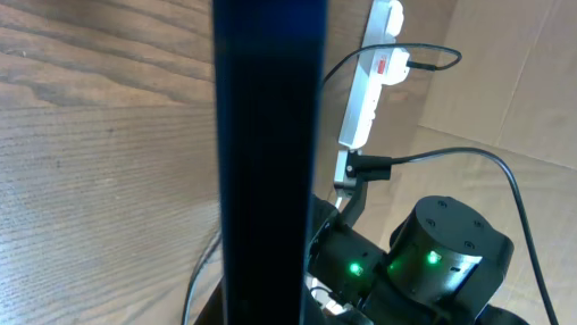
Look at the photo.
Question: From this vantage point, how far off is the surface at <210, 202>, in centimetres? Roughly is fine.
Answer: about 35 centimetres

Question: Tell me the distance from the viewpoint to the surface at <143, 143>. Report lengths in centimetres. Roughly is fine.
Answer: about 27 centimetres

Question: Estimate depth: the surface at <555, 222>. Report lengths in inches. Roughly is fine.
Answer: about 31 inches

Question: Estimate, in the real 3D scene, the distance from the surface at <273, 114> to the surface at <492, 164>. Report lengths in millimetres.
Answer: about 919 millimetres

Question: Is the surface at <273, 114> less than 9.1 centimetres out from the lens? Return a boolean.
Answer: true

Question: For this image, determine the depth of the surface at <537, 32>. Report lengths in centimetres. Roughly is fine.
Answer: about 77 centimetres

